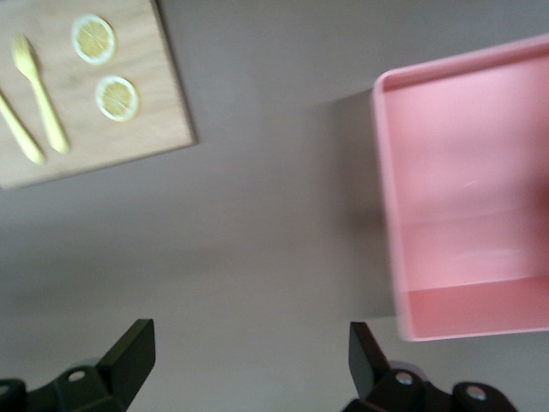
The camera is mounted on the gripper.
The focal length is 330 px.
Determine the vertical component, in the gripper camera image, of the salmon-pink plastic bin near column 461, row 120's offset from the gripper's pointing line. Tell me briefly.
Looks like 5.5 in up.
Going 20 in along the direction the fingers point: short of the salmon-pink plastic bin still? Yes or no?
No
What's the horizontal offset of the salmon-pink plastic bin from the tool tip in this view? Tell me briefly.
9.9 in right.
